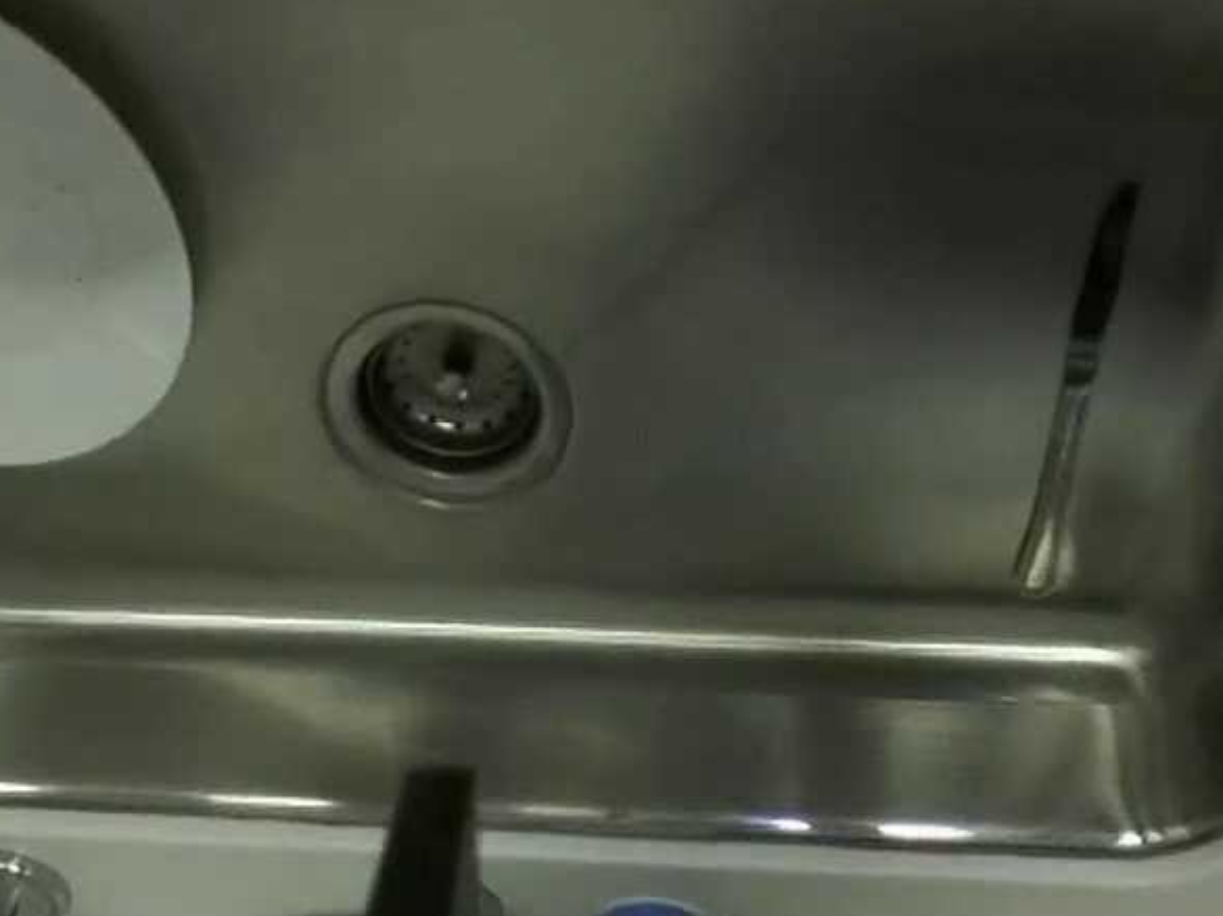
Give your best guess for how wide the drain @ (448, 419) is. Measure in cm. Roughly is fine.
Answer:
11 centimetres.
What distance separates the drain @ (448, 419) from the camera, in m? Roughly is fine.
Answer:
0.71 metres.
